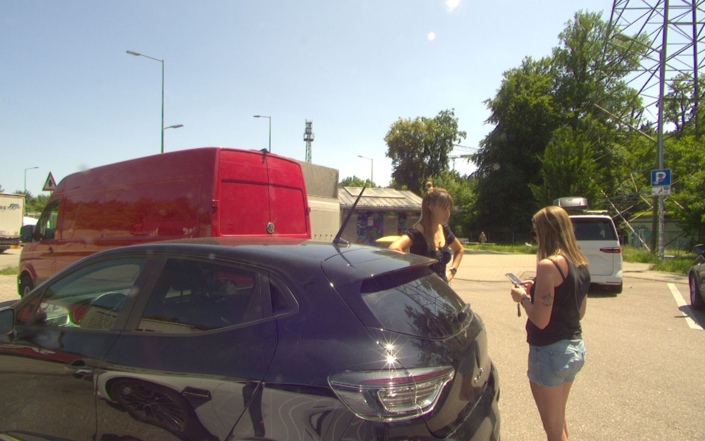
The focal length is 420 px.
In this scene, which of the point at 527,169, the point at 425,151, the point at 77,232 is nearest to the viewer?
the point at 77,232

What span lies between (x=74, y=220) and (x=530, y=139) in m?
54.3

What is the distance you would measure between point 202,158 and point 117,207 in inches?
77.8

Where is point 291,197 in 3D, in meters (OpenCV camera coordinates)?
(-0.87, -0.32, 5.91)

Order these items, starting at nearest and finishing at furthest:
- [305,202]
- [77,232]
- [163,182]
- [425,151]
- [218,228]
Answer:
[218,228], [163,182], [305,202], [77,232], [425,151]

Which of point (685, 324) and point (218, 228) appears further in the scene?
point (685, 324)

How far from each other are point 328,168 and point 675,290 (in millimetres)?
9463

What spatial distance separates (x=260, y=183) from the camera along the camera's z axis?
542cm

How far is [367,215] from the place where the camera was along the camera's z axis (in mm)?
29665

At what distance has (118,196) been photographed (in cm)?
607

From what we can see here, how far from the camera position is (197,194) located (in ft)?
16.5

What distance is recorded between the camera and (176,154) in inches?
211

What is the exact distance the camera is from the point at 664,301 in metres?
9.15

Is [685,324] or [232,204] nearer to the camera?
[232,204]

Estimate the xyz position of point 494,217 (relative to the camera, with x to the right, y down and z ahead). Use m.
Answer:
(18.42, -0.31, 54.88)

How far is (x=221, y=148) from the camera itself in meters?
5.03

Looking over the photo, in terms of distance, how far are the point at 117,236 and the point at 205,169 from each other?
207 centimetres

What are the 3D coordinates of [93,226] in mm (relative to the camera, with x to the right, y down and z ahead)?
(-4050, 95, 6395)

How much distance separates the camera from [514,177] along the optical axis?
162 ft

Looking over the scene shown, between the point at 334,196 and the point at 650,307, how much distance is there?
6.79 metres

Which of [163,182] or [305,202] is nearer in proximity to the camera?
[163,182]

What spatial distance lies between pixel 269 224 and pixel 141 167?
2041mm

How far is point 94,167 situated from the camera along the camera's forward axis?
664 centimetres
